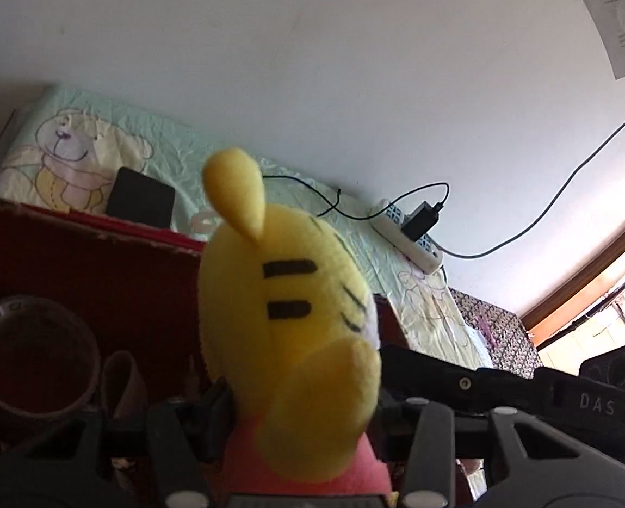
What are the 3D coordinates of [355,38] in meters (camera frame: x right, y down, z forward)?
(0.064, -0.325, 0.555)

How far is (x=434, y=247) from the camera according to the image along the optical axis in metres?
0.780

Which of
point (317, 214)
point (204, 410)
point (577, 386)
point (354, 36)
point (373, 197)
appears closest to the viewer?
point (204, 410)

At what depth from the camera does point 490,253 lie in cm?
107.6

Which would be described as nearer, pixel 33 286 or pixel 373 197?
pixel 33 286

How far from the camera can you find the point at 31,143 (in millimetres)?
364

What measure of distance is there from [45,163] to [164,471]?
41.4cm

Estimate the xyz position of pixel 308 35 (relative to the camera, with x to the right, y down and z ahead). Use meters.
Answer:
(-0.005, -0.318, 0.536)

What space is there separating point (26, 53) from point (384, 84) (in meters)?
0.550

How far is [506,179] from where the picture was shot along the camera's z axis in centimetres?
86.8

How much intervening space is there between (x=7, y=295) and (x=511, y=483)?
10.35 inches

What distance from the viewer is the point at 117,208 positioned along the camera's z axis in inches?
14.79

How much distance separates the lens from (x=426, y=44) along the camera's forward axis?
0.584m

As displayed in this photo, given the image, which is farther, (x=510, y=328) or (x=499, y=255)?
(x=510, y=328)

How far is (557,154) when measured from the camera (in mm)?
841

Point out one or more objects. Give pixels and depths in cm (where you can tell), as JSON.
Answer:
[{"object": "tiger toy", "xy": [296, 315]}, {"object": "red box", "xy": [40, 272], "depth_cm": 19.8}]

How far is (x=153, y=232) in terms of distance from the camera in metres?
0.222

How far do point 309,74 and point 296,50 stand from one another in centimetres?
4.8
